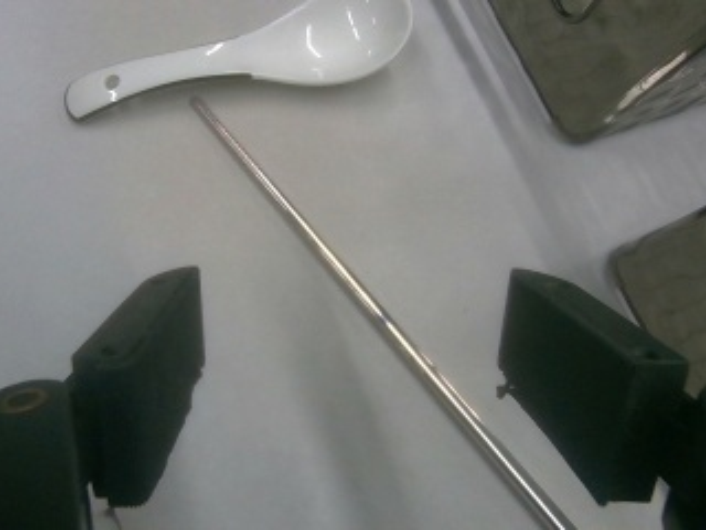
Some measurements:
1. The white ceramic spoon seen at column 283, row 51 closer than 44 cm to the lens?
Yes.
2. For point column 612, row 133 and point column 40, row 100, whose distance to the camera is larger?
point column 612, row 133
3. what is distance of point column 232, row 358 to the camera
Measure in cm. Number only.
16
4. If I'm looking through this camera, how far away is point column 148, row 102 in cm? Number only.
18
